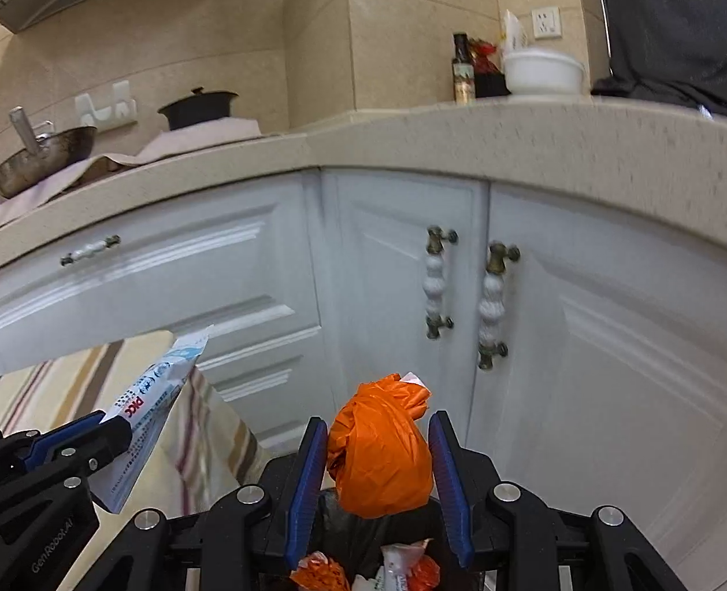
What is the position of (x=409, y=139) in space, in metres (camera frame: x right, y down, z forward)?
(0.042, -0.150, 0.313)

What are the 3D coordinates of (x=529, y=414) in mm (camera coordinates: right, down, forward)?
(155, 108, 292)

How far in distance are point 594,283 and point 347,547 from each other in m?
0.436

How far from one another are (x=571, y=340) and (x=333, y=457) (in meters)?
0.210

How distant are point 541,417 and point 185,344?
0.296m

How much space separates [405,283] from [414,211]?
3.74 inches

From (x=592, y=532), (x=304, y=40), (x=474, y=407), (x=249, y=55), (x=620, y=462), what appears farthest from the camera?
(x=249, y=55)

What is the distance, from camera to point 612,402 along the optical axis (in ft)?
0.671

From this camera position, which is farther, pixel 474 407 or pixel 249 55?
pixel 249 55

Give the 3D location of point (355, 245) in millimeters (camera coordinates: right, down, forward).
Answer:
(-13, -80, 561)

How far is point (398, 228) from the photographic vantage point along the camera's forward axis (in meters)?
0.427

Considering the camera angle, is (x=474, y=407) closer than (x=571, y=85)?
Yes

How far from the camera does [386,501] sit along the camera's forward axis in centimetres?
10.6

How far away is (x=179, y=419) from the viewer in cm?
28.6

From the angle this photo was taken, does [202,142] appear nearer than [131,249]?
No

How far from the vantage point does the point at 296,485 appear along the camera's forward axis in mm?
80

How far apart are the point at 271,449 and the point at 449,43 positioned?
1076mm

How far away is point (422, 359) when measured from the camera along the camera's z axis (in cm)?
44.7

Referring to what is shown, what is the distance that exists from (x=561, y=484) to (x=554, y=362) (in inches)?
4.89

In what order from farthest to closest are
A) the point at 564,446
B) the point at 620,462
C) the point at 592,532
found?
the point at 564,446, the point at 620,462, the point at 592,532

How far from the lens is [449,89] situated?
735mm

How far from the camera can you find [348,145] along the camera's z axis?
0.436 meters

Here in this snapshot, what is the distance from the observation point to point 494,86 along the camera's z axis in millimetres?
640
